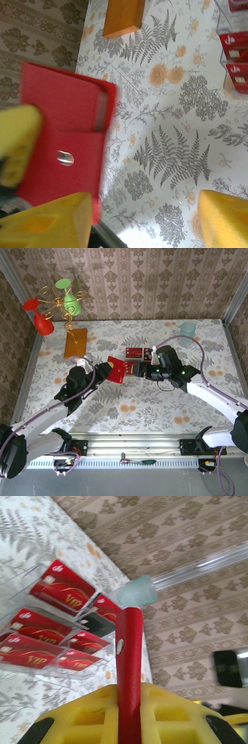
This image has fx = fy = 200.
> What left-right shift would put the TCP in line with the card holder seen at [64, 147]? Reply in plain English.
That's 5.5 cm to the left.
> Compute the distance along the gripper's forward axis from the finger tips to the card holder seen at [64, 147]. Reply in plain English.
5.0 cm ahead.
